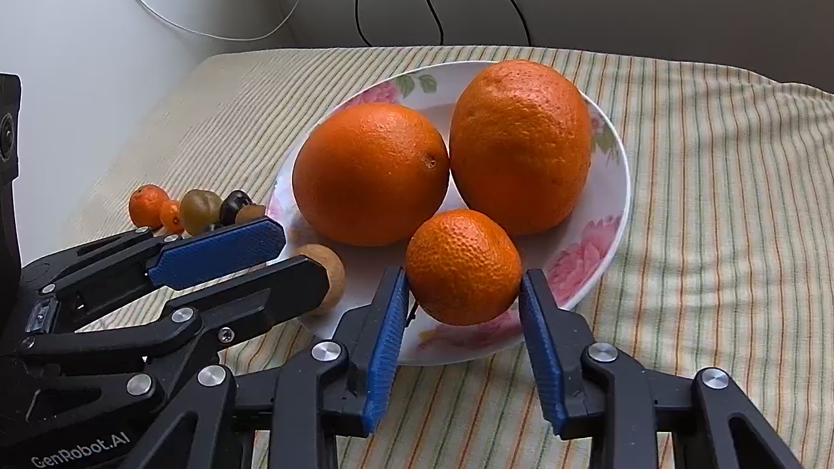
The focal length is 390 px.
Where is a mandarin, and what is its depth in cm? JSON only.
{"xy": [462, 267], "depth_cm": 10.8}
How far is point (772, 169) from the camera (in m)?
0.173
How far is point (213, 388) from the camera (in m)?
0.061
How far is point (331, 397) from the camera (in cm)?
6.9
